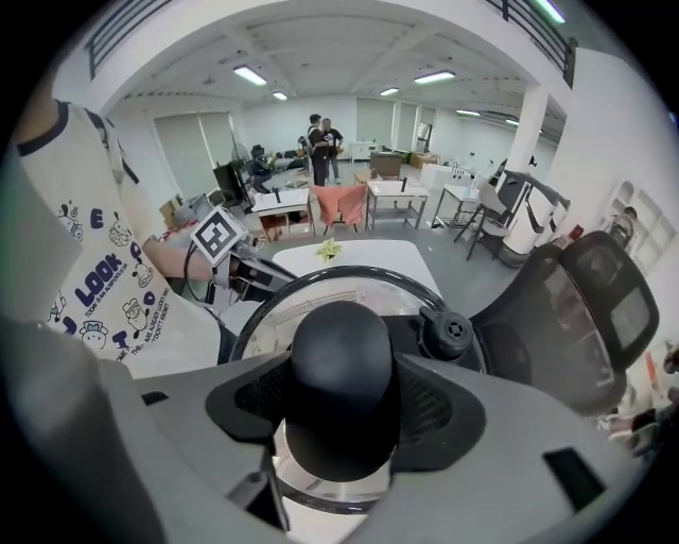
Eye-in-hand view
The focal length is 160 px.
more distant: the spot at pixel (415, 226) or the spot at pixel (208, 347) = the spot at pixel (415, 226)
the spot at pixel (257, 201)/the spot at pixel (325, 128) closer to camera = the spot at pixel (257, 201)
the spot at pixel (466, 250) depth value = 1.76 m
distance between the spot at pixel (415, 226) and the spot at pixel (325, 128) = 2.84 m
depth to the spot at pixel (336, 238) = 2.01 m
